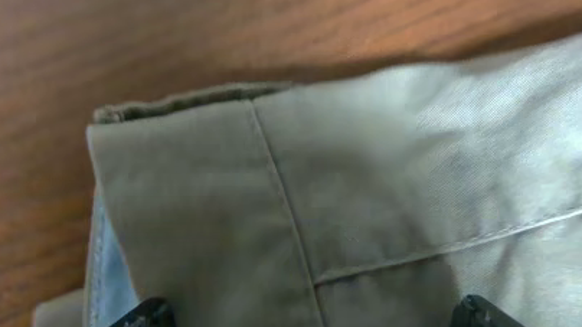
> How far does the camera sit from the spot at (321, 134)?
A) 7.0 centimetres
B) 19.7 centimetres
C) 11.7 centimetres
C) 11.7 centimetres
> How much distance separates the camera from the spot at (134, 151)?
A) 11.0 centimetres
B) 5.6 centimetres
A) 11.0 centimetres
> Could you tell me how far apart the spot at (134, 151) and the spot at (478, 78) really are?
A) 9.1 centimetres
B) 5.7 centimetres
A) 9.1 centimetres
> What's the camera's distance to the spot at (314, 216)?
A) 20.4 centimetres
B) 11.2 centimetres
B) 11.2 centimetres
> Let me know the depth of the spot at (177, 175).
A) 23.1 centimetres
B) 10.9 centimetres
B) 10.9 centimetres
> Can you tell how far the spot at (332, 270) is from the camera?
A) 10.9 centimetres
B) 5.0 centimetres
A) 10.9 centimetres
> In this picture, how far from the camera is the spot at (339, 162)?
A) 11.6 centimetres
B) 26.7 centimetres
C) 17.6 centimetres
D) 40.6 centimetres
A) 11.6 centimetres
